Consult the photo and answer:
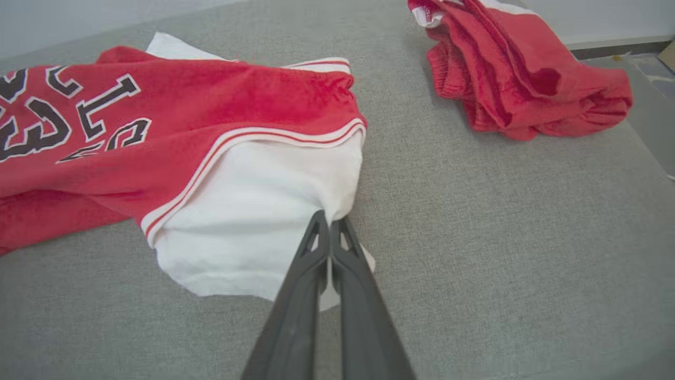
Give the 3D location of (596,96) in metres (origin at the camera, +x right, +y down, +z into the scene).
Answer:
(0.212, -0.092, 0.200)

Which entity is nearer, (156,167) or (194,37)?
(156,167)

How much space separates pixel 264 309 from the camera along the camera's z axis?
0.180m

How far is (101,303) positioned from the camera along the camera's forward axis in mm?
185

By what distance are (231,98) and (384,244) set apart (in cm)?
14.8

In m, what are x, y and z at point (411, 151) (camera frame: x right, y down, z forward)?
(0.061, -0.049, 0.215)

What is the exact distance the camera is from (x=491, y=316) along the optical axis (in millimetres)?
168

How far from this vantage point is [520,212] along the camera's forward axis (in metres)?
0.193

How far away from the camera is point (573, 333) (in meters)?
0.161

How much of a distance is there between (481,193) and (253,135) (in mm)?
171

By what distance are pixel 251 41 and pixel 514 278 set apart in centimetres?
34.3

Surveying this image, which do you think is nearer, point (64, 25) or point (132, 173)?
point (132, 173)

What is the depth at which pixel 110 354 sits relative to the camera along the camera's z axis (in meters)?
0.173

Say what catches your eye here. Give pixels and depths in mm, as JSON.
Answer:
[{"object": "garment", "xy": [253, 211], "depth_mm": 136}]

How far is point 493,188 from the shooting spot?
20.1 centimetres

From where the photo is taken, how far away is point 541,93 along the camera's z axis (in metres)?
0.171

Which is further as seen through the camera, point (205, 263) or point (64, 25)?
point (64, 25)

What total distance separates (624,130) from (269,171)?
318 mm
